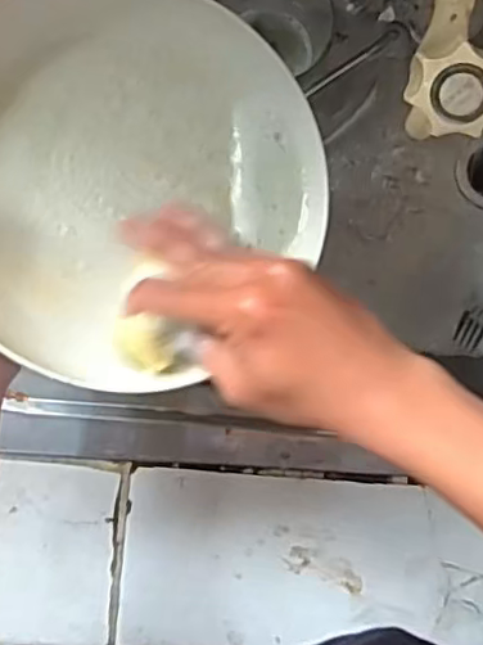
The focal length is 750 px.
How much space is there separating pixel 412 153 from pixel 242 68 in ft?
0.82

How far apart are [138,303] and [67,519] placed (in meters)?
0.22

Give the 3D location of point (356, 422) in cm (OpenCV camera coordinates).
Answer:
(5.3, 4.4, 35.4)

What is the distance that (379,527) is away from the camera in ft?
1.73

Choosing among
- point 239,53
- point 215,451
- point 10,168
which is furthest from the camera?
point 215,451

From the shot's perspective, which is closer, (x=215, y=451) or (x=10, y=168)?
(x=10, y=168)

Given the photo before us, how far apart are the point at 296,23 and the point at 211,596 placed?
443mm

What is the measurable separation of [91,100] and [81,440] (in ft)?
0.77

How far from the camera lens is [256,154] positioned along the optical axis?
0.44 m

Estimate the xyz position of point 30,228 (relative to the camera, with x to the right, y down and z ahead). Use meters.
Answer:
(-0.106, -0.050, 0.386)

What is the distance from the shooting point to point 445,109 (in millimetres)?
353

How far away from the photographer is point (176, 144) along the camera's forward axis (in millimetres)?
421

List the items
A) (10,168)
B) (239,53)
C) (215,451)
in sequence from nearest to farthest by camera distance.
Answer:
(10,168)
(239,53)
(215,451)

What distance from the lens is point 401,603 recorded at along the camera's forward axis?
52.7 centimetres

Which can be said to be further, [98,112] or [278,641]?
[278,641]

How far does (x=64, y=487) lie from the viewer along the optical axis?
0.54 metres

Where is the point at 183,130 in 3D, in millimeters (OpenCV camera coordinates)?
(-33, -111, 422)

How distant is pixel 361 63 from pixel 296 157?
23.2 centimetres

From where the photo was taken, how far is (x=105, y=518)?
537 mm

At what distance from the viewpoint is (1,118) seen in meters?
0.38

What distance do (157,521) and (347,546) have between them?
128mm

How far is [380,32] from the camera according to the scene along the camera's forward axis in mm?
624
